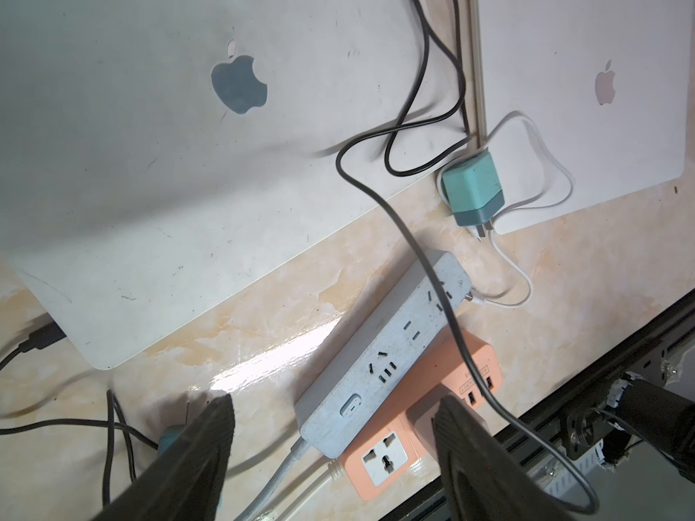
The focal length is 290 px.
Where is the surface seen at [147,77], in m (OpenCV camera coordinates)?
(-0.111, -0.096, 0.152)

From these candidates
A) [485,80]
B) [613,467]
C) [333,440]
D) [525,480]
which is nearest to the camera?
[525,480]

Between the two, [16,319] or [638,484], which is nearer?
[16,319]

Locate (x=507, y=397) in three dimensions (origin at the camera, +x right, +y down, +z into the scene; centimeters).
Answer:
(17.3, 13.9, 33.4)

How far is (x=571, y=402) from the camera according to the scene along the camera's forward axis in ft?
1.22

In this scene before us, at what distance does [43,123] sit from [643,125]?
0.52 m

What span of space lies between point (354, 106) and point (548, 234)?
0.25 metres

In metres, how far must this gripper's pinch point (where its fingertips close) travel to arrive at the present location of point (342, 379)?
0.13

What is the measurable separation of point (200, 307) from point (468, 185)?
0.691 ft

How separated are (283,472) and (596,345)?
15.48 inches

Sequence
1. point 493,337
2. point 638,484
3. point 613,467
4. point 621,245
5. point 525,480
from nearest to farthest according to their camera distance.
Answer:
1. point 525,480
2. point 493,337
3. point 621,245
4. point 613,467
5. point 638,484

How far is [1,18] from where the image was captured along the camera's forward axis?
12.7 centimetres

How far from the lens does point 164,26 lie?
0.15 meters

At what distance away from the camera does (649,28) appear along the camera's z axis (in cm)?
31.4

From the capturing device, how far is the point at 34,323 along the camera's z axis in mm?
160

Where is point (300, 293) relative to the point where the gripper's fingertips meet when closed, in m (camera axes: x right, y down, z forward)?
(-0.031, -0.024, 0.125)

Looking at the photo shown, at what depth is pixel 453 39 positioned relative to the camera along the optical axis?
236 mm

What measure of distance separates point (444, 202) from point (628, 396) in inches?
13.45

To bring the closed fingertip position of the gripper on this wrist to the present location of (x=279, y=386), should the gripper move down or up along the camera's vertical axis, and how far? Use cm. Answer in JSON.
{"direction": "down", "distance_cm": 4.4}

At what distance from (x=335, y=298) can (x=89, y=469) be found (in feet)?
0.64

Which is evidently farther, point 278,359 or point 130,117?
point 278,359

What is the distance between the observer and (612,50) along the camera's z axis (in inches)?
11.70

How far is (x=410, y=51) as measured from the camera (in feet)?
0.70

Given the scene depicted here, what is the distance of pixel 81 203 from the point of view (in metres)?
0.15

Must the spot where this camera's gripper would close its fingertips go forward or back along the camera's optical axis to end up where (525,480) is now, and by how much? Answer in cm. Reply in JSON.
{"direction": "back", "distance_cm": 3.0}

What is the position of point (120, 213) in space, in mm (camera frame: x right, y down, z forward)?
(-130, -25, 158)

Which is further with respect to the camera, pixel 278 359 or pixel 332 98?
pixel 278 359
